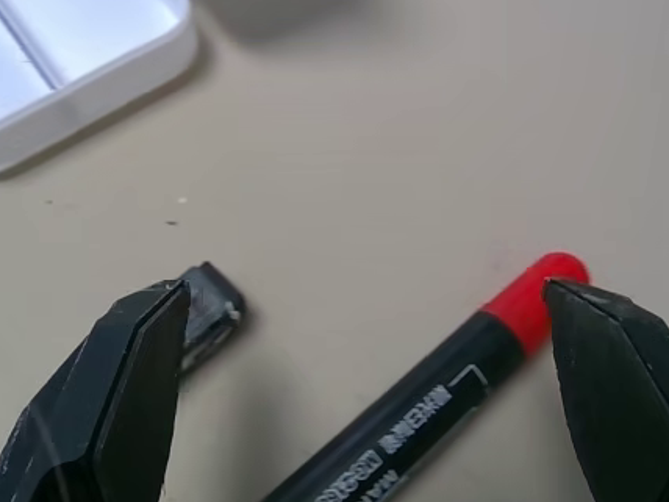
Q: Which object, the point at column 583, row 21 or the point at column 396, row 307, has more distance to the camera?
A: Comparing the point at column 583, row 21 with the point at column 396, row 307, the object at greater depth is the point at column 583, row 21.
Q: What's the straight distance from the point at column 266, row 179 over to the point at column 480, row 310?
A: Straight-line distance, the point at column 266, row 179 to the point at column 480, row 310: 7.3cm.
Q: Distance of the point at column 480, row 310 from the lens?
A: The estimated depth of the point at column 480, row 310 from the camera is 16.6cm.
